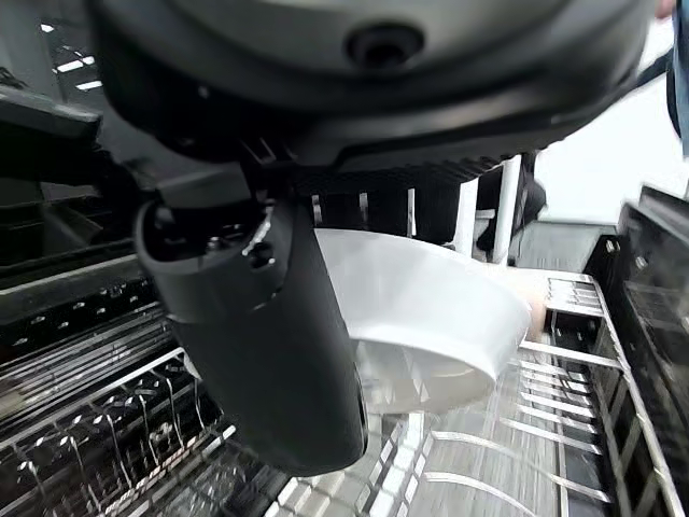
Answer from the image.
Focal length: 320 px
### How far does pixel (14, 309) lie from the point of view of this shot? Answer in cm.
15 cm

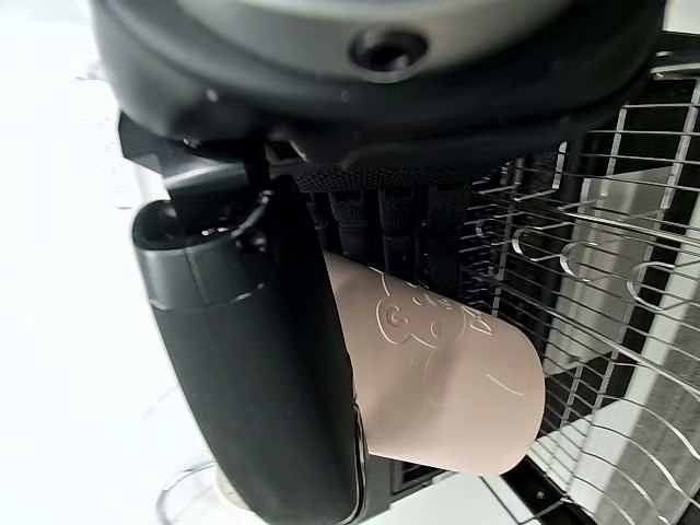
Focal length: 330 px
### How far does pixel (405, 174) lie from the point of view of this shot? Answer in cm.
9 cm

